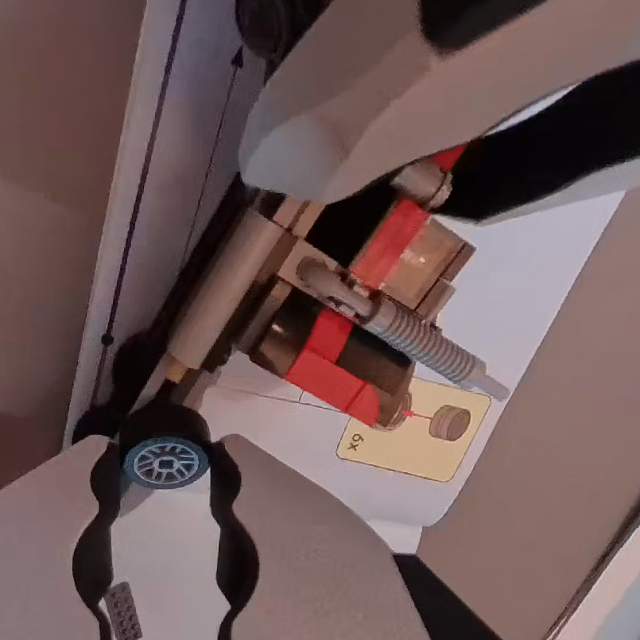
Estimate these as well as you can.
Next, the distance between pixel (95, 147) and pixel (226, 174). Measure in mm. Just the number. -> 31
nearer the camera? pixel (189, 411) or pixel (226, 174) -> pixel (189, 411)
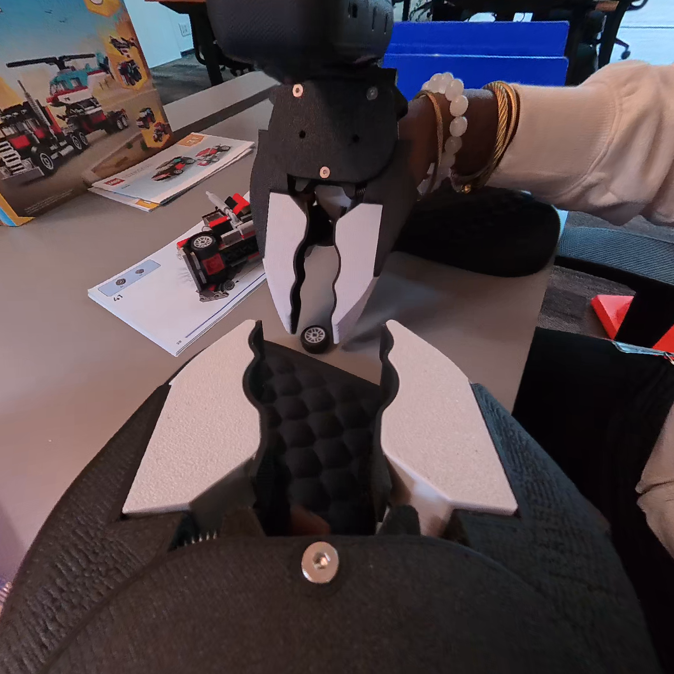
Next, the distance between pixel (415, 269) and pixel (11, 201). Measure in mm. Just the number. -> 453
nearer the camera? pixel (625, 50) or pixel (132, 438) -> pixel (132, 438)
